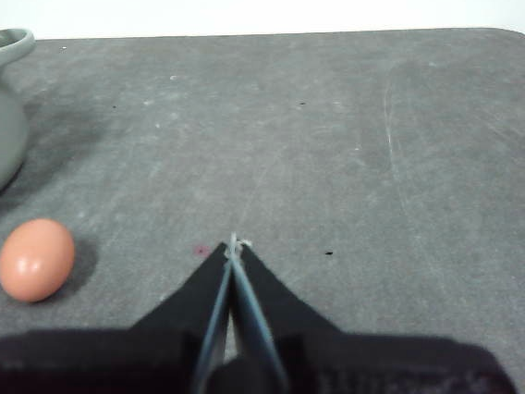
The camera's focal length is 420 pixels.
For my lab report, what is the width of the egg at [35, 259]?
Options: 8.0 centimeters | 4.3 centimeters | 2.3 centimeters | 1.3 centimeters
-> 4.3 centimeters
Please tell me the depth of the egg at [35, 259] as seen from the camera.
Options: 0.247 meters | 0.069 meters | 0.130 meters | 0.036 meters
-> 0.247 meters
